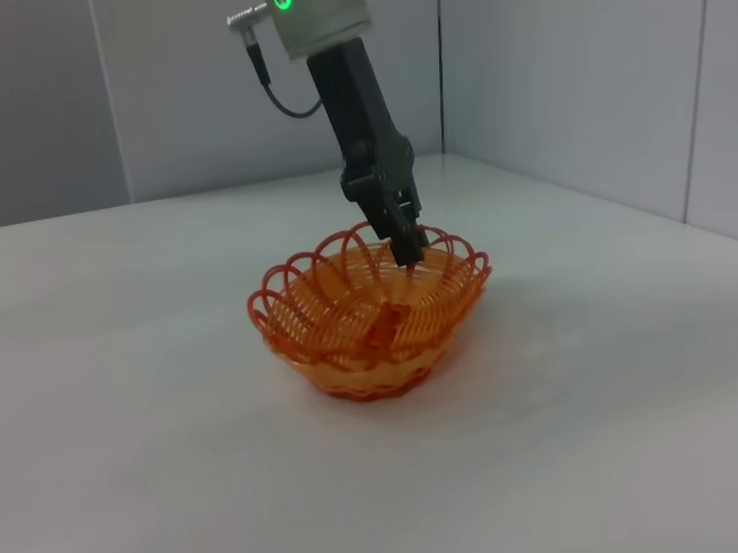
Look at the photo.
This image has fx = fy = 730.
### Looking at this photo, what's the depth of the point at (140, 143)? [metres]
The point at (140, 143) sits about 0.822 metres away.

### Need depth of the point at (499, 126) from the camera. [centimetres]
It's about 84.0 centimetres away.

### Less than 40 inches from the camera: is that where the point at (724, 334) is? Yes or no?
yes

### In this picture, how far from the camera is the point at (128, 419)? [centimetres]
It's 38.5 centimetres away.

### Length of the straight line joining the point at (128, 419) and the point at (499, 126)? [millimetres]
Straight line: 586 millimetres.

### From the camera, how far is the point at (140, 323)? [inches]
Looks like 19.8 inches.

